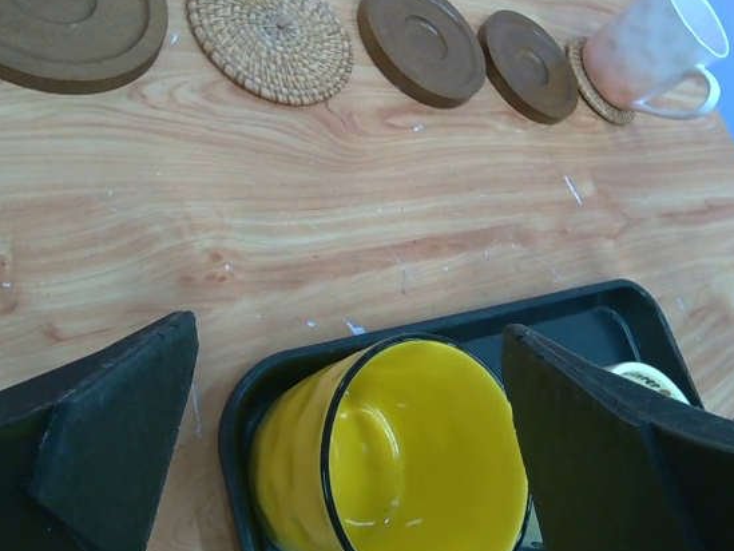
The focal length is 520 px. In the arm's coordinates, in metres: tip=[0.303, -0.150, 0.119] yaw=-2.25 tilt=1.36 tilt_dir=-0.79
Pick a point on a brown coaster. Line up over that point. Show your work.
Brown coaster: pixel (419, 40)
Going straight down, the gripper lands at: (248, 390)
Gap right in the picture ≈ 0.099 m
Gap up in the picture ≈ 0.270 m
Picture right, in the arm's axes = (cos(yaw), sin(yaw)) = (cos(-2.25), sin(-2.25)) = (-0.628, -0.778)
Picture up, in the arm's axes = (-sin(yaw), cos(yaw)) = (0.778, -0.628)
Move = gap right × picture right + gap up × picture up = 0.099 × (-0.628, -0.778) + 0.270 × (0.778, -0.628) = (0.148, -0.247) m
New position = tip + move = (0.303, -0.150) + (0.148, -0.247) = (0.451, -0.397) m
Length of the move = √(0.148² + (-0.247)²) = 0.288 m
Lined up before moving (within 0.02 m)? 0.288 ≥ 0.02, so no
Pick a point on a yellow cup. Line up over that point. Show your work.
Yellow cup: pixel (387, 464)
Going straight down, the gripper lands at: (248, 390)
Gap right in the picture ≈ 0.076 m
Gap up in the picture ≈ -0.024 m
Picture right, in the arm's axes = (cos(yaw), sin(yaw)) = (cos(-2.25), sin(-2.25)) = (-0.628, -0.778)
Picture up, in the arm's axes = (-sin(yaw), cos(yaw)) = (0.778, -0.628)
Move = gap right × picture right + gap up × picture up = 0.076 × (-0.628, -0.778) + (-0.024) × (0.778, -0.628) = (-0.066, -0.044) m
New position = tip + move = (0.303, -0.150) + (-0.066, -0.044) = (0.237, -0.194) m
Length of the move = √((-0.066)² + (-0.044)²) = 0.079 m
Lined up before moving (within 0.02 m)? 0.079 ≥ 0.02, so no
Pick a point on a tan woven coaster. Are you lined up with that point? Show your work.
Tan woven coaster: pixel (265, 27)
Going straight down, the gripper lands at: (248, 390)
Gap right in the picture ≈ -0.014 m, after correcting for the viewing angle (in raw pixels, the point is right of the landing spot)
Gap up in the picture ≈ 0.219 m
Picture right, in the arm's axes = (cos(yaw), sin(yaw)) = (cos(-2.25), sin(-2.25)) = (-0.628, -0.778)
Picture up, in the arm's axes = (-sin(yaw), cos(yaw)) = (0.778, -0.628)
Move = gap right × picture right + gap up × picture up = -0.014 × (-0.628, -0.778) + 0.219 × (0.778, -0.628) = (0.179, -0.127) m
New position = tip + move = (0.303, -0.150) + (0.179, -0.127) = (0.482, -0.277) m
Length of the move = √(0.179² + (-0.127)²) = 0.219 m
Lined up (within 0.02 m)? 0.219 ≥ 0.02, so no
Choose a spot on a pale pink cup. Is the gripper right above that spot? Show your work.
Pale pink cup: pixel (663, 40)
Going straight down, the gripper lands at: (248, 390)
Gap right in the picture ≈ 0.302 m
Gap up in the picture ≈ 0.318 m
Picture right, in the arm's axes = (cos(yaw), sin(yaw)) = (cos(-2.25), sin(-2.25)) = (-0.628, -0.778)
Picture up, in the arm's axes = (-sin(yaw), cos(yaw)) = (0.778, -0.628)
Move = gap right × picture right + gap up × picture up = 0.302 × (-0.628, -0.778) + 0.318 × (0.778, -0.628) = (0.058, -0.435) m
New position = tip + move = (0.303, -0.150) + (0.058, -0.435) = (0.361, -0.585) m
Length of the move = √(0.058² + (-0.435)²) = 0.439 m
Lined up (within 0.02 m)? 0.439 ≥ 0.02, so no
